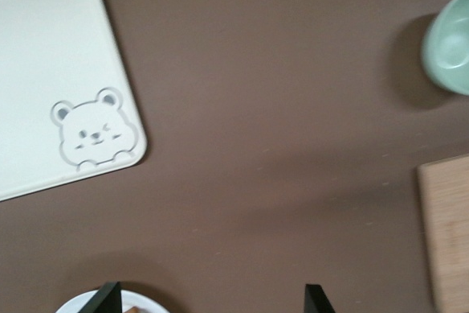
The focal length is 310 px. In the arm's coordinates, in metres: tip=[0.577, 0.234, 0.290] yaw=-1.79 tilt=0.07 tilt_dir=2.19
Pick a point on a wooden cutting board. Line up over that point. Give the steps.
Wooden cutting board: at (454, 184)
Going straight down, the gripper lands at: (236, 184)
Gap right in the picture ≈ 0.304 m
Gap up in the picture ≈ 0.001 m
Picture right, in the arm's axes = (cos(yaw), sin(yaw)) = (cos(-1.79), sin(-1.79)) = (-0.217, -0.976)
Picture up, in the arm's axes = (-sin(yaw), cos(yaw)) = (0.976, -0.217)
Move = gap right × picture right + gap up × picture up = 0.304 × (-0.217, -0.976) + 0.001 × (0.976, -0.217) = (-0.065, -0.297) m
Goal = tip + move = (0.577, 0.234) + (-0.065, -0.297) = (0.512, -0.063) m
Distance to move = √((-0.065)² + (-0.297)²) = 0.304 m
Lined up to begin with (within 0.02 m)? 0.304 ≥ 0.02, so no
